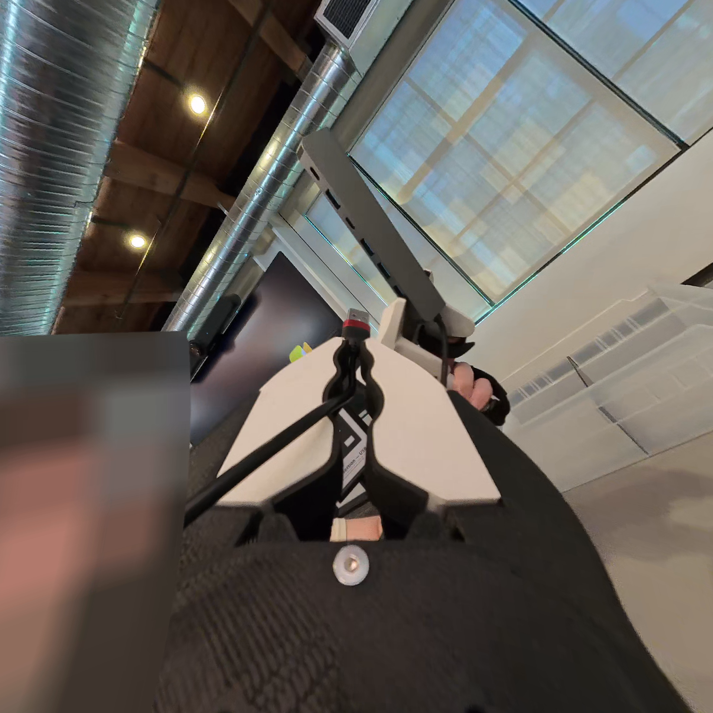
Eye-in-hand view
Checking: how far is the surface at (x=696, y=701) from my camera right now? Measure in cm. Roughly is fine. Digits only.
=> 17
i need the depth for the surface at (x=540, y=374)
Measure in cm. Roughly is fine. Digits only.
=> 52
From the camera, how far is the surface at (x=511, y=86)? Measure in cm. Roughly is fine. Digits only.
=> 233
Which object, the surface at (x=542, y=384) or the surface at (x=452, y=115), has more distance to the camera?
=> surface at (x=452, y=115)
